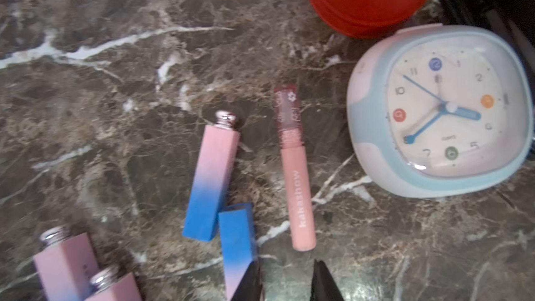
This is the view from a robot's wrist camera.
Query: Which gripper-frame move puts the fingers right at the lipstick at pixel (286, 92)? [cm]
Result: 0.0 centimetres left, then 4.6 centimetres up, then 8.4 centimetres forward
